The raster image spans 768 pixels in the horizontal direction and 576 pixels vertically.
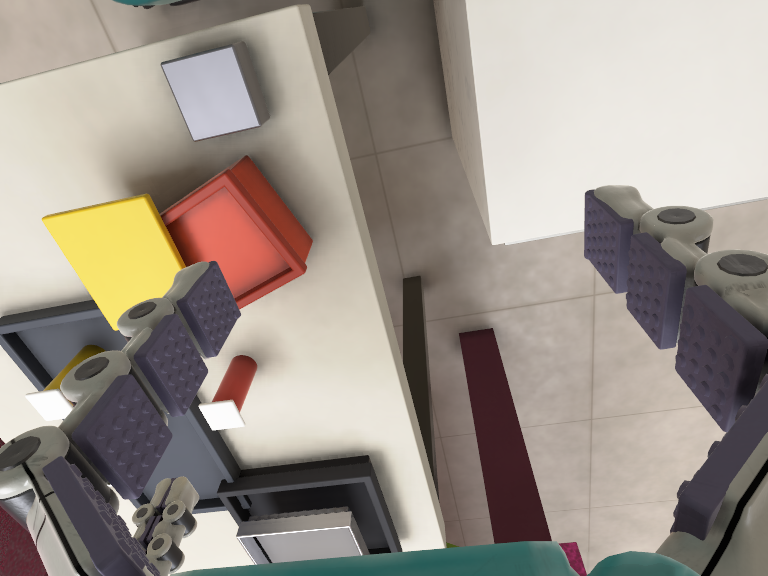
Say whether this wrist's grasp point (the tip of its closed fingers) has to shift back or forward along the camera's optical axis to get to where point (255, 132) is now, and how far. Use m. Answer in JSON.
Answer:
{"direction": "forward", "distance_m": 0.209}

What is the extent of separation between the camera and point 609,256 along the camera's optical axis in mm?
124

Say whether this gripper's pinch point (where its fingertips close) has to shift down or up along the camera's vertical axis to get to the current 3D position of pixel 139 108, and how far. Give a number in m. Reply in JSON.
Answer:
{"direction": "up", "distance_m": 0.127}

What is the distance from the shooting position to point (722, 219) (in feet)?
3.74

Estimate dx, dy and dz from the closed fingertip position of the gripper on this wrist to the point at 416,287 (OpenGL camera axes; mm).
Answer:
(81, -9, -1054)

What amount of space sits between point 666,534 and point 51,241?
2278 millimetres

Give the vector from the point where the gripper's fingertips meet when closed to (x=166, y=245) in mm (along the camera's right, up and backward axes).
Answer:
(-165, 21, -190)

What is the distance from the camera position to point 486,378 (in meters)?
1.17

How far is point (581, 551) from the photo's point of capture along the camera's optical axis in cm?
193.5

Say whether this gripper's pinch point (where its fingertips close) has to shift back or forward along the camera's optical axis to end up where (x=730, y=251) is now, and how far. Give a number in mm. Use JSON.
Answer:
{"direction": "back", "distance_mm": 55}

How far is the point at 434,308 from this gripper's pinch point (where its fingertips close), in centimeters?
117.0

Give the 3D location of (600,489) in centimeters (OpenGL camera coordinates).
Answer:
(80.6, -75.1, -171.3)

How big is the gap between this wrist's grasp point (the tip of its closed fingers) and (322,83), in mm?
253

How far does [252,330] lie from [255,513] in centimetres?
29.2

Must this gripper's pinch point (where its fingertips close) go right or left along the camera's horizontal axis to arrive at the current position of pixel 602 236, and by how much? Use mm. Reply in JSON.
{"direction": "right", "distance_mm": 57}

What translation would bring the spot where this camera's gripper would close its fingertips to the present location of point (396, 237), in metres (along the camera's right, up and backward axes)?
(0.028, 0.121, -1.046)

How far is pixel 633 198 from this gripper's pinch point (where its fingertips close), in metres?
0.07

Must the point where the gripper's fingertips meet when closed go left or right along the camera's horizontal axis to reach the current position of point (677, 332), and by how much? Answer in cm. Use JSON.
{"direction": "right", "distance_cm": 6.1}

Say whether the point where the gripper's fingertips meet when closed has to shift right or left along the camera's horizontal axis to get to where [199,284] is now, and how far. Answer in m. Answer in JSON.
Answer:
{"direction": "left", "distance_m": 0.060}

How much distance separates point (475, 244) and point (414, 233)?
0.16 metres
